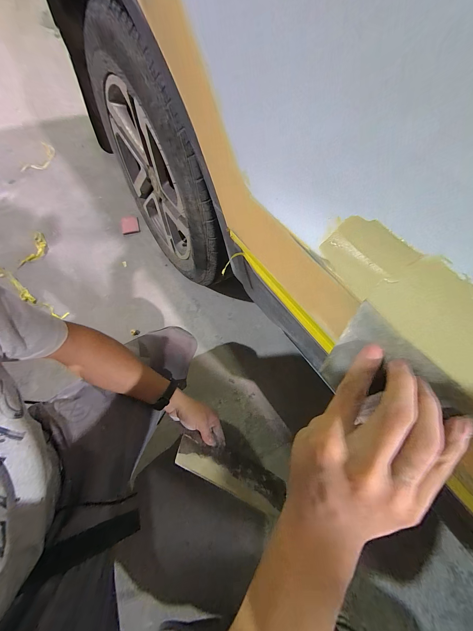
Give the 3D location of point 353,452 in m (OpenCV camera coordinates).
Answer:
(0.078, 0.091, 0.155)

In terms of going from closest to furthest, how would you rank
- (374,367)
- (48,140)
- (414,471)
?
(414,471) < (374,367) < (48,140)

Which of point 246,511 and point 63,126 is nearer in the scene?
point 246,511

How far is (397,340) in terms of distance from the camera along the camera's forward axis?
192 mm

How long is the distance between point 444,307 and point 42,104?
6.439 feet

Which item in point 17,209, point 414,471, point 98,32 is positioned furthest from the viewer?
point 17,209

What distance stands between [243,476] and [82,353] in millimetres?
411

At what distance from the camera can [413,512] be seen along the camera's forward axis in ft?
0.481

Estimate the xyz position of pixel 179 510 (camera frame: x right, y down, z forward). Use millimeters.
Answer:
(-149, 516, 611)

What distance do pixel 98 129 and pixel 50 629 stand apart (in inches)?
44.31

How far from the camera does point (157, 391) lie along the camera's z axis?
1.503 ft

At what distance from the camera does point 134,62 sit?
0.380 m

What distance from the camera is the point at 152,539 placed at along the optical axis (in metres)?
0.583

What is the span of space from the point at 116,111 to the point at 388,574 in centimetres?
131.8

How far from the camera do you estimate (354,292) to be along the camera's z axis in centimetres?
21.0

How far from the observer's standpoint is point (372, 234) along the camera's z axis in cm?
18.8

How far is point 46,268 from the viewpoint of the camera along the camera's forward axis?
880 millimetres

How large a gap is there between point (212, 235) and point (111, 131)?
0.504 meters

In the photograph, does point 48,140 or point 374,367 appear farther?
point 48,140

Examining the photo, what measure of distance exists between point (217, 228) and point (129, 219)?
690 mm

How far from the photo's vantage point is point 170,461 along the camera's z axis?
2.163 ft

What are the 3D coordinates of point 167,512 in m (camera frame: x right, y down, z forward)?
(-0.181, 0.521, 0.611)

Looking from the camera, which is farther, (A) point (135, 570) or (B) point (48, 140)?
(B) point (48, 140)
